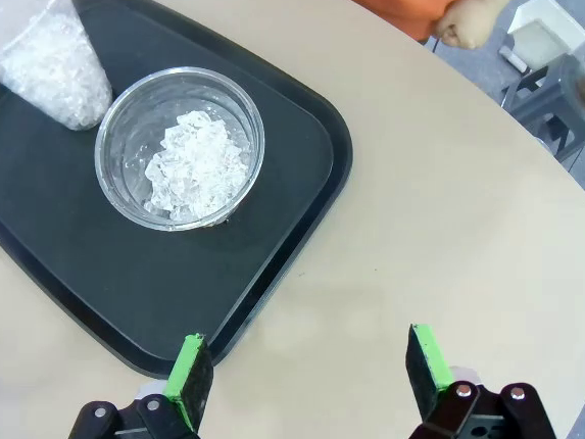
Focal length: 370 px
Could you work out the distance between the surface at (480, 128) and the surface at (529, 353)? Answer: 21.0 centimeters.
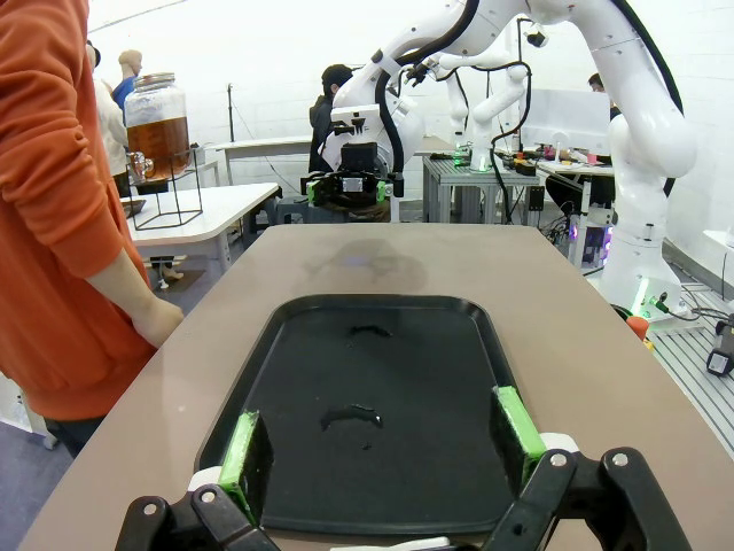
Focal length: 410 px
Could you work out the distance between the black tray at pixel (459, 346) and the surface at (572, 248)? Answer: 244.1 centimeters.
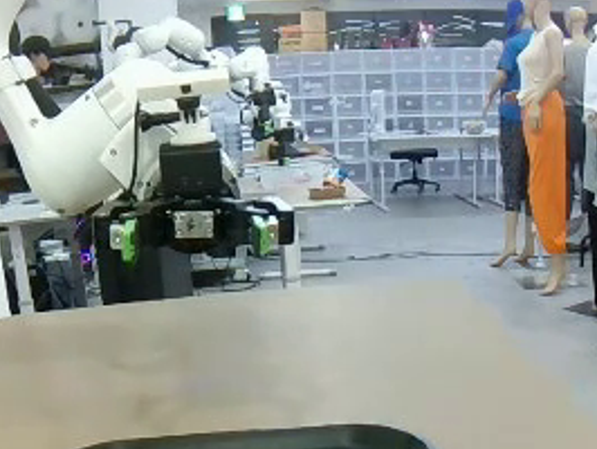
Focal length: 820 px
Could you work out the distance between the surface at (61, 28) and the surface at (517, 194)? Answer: 330.3 centimeters.
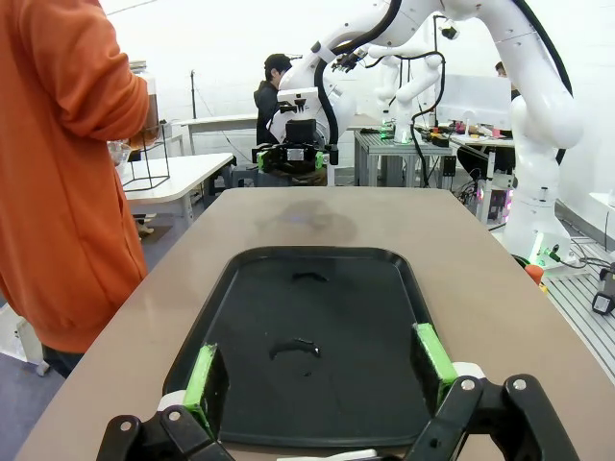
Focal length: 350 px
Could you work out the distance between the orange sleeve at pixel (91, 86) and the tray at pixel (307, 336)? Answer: 40.4 centimeters.
